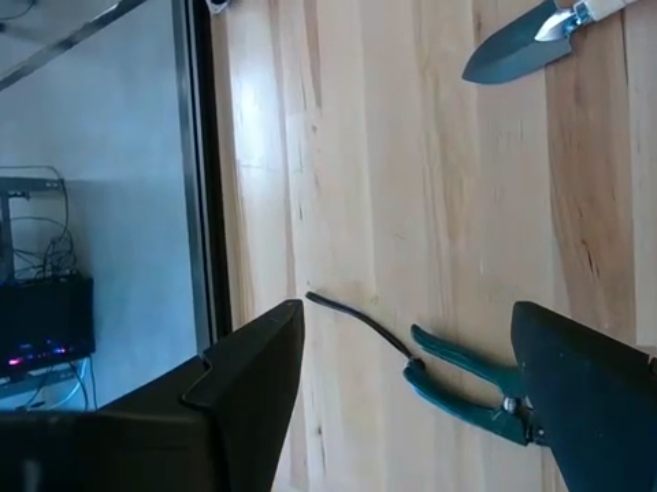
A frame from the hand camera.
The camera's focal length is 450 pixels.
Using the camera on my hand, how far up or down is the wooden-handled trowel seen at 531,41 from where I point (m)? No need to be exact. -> 0.08 m up
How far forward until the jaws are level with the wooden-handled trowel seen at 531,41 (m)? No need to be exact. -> 0.20 m
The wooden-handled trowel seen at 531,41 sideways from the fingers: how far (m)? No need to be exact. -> 0.09 m to the right
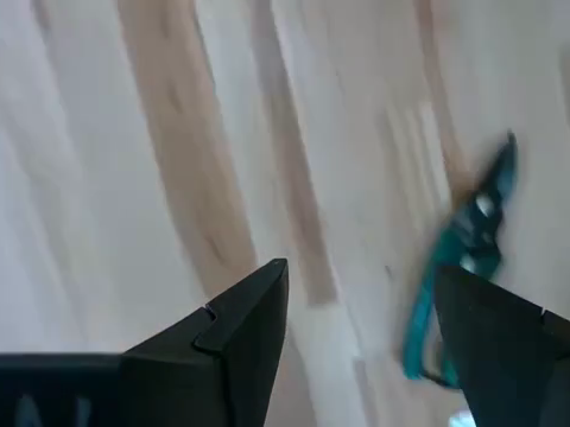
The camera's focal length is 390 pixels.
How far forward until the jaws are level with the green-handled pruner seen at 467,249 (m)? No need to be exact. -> 0.13 m
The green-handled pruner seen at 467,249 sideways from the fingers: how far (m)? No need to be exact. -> 0.08 m to the right
